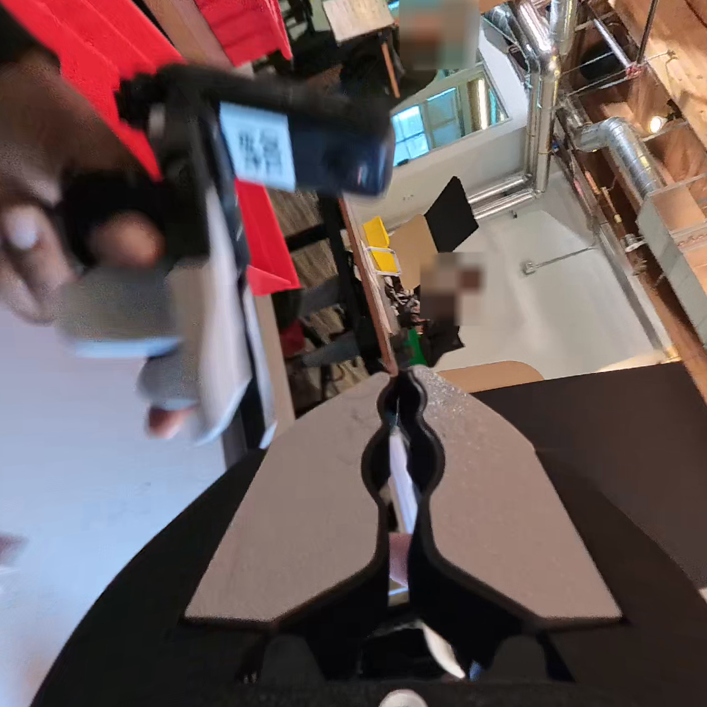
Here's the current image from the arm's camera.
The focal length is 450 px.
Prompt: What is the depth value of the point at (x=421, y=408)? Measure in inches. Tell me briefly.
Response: From the lens, the point at (x=421, y=408) is about 4.2 in away.

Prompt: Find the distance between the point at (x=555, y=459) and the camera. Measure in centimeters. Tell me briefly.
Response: The point at (x=555, y=459) has a depth from the camera of 8.6 cm.

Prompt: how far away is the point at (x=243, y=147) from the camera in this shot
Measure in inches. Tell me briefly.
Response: Along the camera's viewing axis, the point at (x=243, y=147) is 9.4 in out.

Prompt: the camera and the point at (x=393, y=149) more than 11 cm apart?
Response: Yes

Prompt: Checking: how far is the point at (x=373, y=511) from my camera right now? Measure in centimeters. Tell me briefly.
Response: The distance from the camera to the point at (x=373, y=511) is 7.8 cm.

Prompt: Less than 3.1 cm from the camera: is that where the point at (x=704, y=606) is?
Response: No

